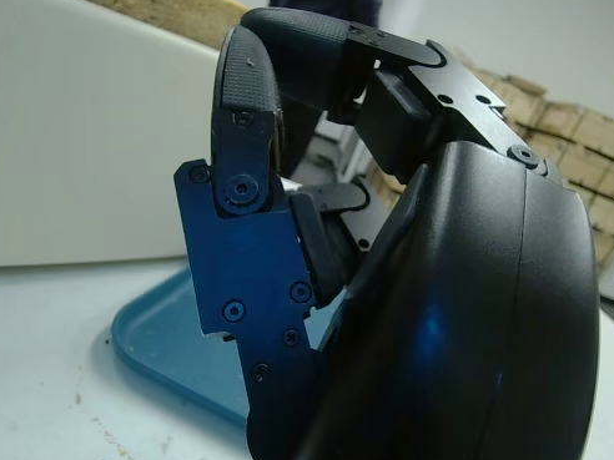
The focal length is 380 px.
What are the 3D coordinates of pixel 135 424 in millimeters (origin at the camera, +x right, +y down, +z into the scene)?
(-84, 96, 191)

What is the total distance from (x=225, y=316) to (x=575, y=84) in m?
3.796

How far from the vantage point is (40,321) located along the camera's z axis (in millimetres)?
228

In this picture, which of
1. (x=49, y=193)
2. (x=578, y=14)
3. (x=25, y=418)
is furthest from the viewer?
(x=578, y=14)

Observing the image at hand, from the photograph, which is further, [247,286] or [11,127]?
[11,127]

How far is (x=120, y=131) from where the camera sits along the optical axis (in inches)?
9.58

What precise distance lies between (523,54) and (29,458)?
363.7 cm

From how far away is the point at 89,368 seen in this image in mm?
211

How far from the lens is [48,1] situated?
0.625 feet

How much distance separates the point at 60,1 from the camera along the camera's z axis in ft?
0.635

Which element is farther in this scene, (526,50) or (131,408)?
(526,50)

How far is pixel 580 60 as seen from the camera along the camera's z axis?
9.355 ft

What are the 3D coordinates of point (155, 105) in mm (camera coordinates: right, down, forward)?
(-96, -79, 246)

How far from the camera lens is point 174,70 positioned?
0.786 ft

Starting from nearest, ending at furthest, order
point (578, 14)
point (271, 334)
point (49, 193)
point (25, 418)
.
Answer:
point (271, 334) < point (25, 418) < point (49, 193) < point (578, 14)

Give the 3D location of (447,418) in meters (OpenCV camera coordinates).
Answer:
(0.019, 0.025, 0.048)

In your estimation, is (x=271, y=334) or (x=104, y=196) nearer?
(x=271, y=334)

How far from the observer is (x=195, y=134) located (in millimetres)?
271

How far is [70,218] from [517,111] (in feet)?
11.025

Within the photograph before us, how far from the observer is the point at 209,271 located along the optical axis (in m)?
0.073

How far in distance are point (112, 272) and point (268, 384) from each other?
260mm

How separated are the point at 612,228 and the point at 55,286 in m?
3.702
